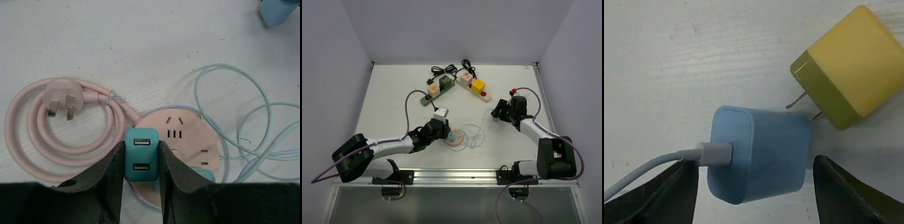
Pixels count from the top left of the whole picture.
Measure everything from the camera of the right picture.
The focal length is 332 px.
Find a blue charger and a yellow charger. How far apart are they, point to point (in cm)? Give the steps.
Blue charger: pixel (764, 147), depth ≈ 13.5 cm
Yellow charger: pixel (857, 68), depth ≈ 14.4 cm
Offset in the image plane ≈ 5.3 cm
Depth offset = 14.4 - 13.5 = 0.9 cm
Distance = sqrt(offset in the image plane^2 + depth offset^2) = sqrt(5.3^2 + 0.9^2) = 5.4 cm
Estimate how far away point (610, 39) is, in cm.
23.8
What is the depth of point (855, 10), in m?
0.145
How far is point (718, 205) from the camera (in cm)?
22.0
